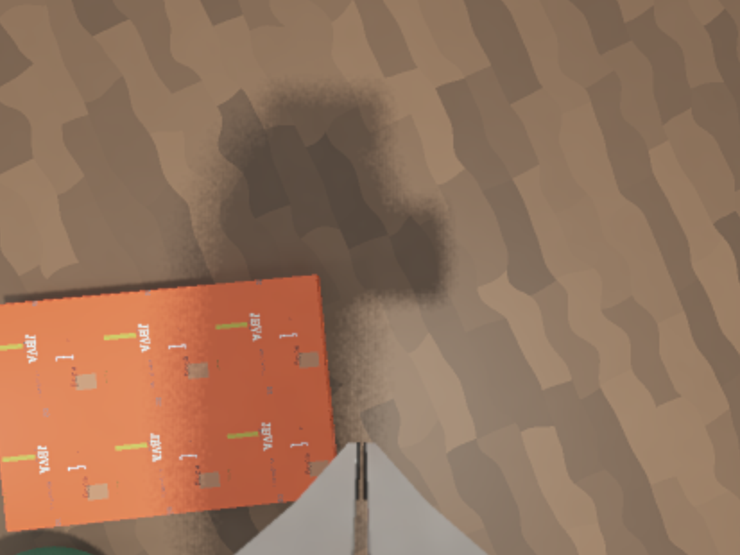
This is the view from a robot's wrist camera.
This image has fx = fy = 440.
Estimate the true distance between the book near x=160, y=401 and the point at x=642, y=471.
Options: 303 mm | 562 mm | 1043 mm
303 mm
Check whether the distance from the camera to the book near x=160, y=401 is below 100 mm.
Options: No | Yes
No
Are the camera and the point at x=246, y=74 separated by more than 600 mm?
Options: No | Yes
No
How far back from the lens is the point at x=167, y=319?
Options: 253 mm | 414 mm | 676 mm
253 mm
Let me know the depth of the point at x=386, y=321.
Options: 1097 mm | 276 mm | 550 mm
276 mm
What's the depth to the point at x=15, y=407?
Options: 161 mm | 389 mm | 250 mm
250 mm
